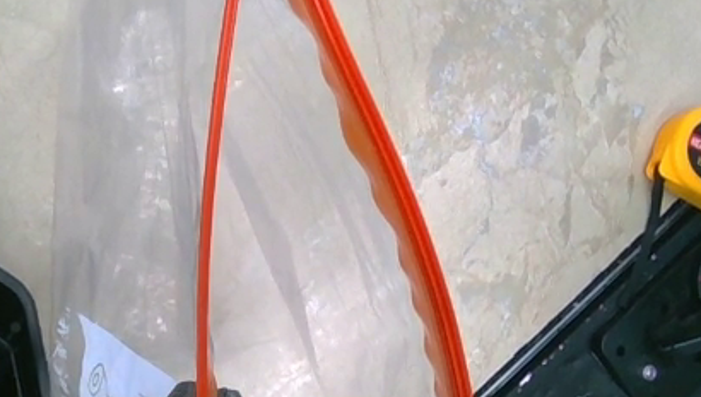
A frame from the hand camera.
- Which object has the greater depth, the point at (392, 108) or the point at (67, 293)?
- the point at (392, 108)
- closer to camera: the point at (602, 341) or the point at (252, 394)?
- the point at (252, 394)
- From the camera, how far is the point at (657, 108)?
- 49.5 cm
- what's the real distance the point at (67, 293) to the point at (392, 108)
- 20.5 cm
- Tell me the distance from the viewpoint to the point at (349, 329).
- 40.4 cm
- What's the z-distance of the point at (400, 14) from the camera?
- 43.6 cm
